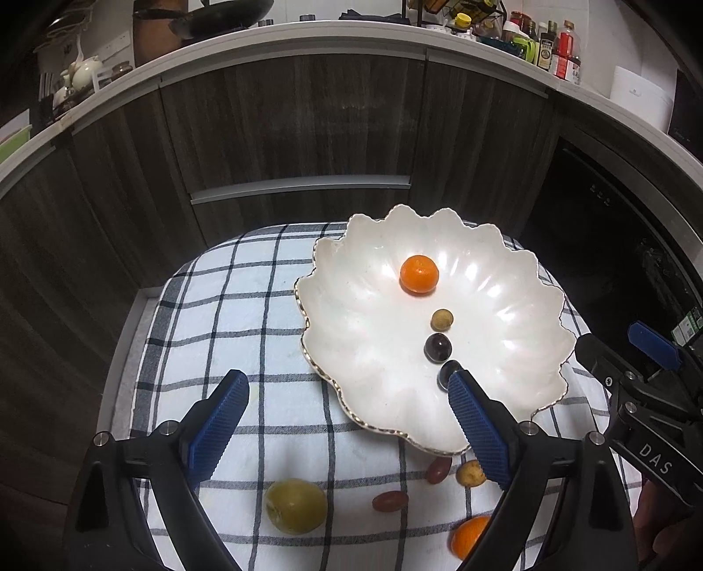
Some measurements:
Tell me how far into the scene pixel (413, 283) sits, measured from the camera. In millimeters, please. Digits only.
295
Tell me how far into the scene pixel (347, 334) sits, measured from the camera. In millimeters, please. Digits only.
269
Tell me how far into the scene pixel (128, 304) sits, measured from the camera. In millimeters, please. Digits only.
754
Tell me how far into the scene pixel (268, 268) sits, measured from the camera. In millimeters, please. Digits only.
339
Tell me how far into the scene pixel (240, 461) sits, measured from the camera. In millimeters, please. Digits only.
194
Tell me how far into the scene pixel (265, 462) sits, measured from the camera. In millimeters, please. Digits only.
197
